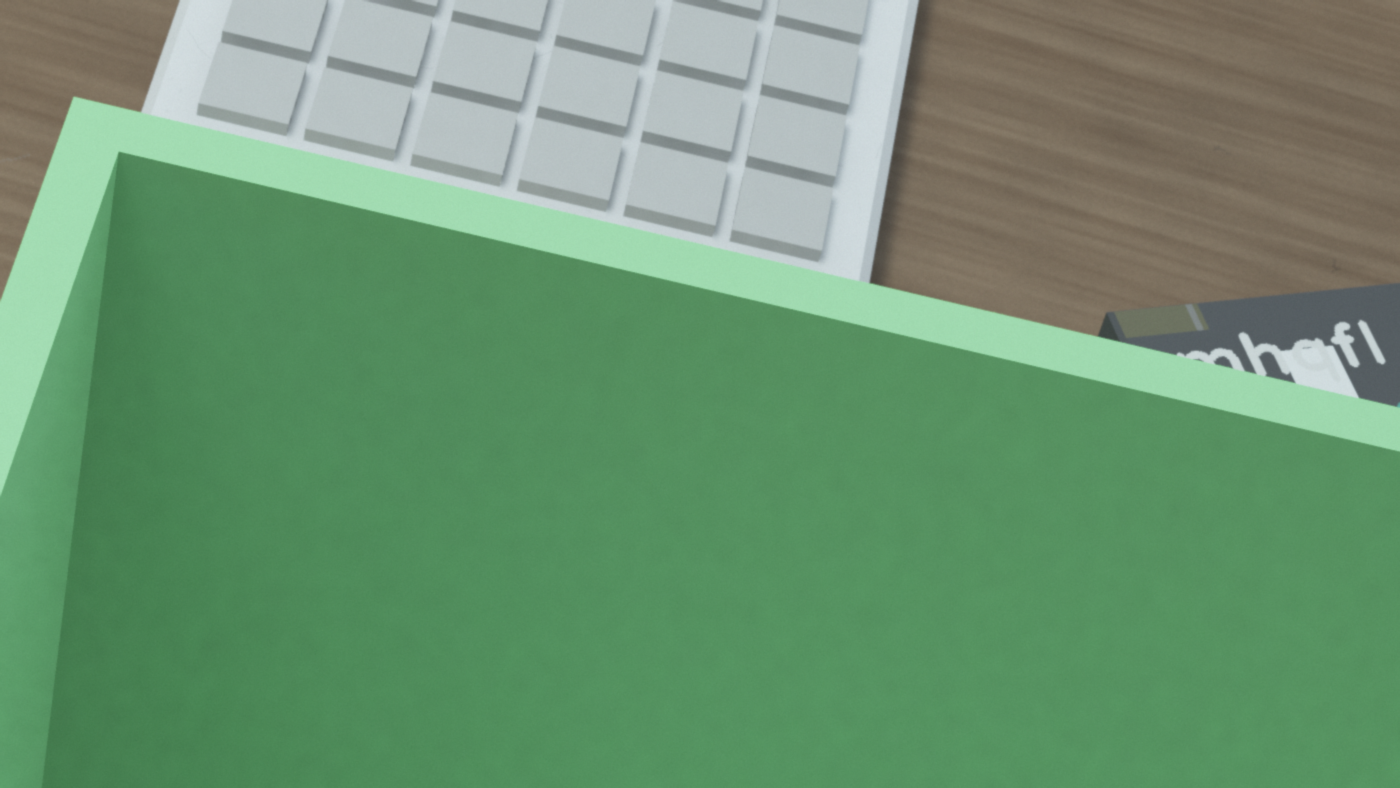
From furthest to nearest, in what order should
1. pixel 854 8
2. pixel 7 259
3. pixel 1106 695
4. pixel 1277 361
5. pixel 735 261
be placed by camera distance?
pixel 854 8
pixel 7 259
pixel 1277 361
pixel 1106 695
pixel 735 261

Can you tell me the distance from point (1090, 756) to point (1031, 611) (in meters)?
0.03

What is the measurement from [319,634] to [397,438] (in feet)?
0.12

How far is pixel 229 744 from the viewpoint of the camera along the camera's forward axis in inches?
21.91

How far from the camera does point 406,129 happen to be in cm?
79.0

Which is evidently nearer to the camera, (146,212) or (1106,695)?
(146,212)

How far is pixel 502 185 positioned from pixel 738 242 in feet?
0.14

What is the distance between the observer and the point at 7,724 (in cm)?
50.9

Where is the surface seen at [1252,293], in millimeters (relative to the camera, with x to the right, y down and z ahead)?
(100, -18, 821)

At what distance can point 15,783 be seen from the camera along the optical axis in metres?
0.53

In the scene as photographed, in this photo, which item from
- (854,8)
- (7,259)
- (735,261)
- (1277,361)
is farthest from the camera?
(854,8)

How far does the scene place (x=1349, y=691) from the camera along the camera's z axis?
51.9 cm

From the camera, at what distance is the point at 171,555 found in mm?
532

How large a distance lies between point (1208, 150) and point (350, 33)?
164mm

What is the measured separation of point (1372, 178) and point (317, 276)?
392 millimetres

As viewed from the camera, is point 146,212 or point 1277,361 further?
point 1277,361

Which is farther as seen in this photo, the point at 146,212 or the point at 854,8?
the point at 854,8

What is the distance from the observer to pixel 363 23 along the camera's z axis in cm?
80.1

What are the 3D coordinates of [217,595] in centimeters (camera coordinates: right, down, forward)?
(-5.7, 2.4, 53.6)

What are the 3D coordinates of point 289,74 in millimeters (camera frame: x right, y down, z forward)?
(-72, -56, 789)

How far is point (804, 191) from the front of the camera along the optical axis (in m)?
0.79

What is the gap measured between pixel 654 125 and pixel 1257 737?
0.961ft

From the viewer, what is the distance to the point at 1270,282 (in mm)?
823
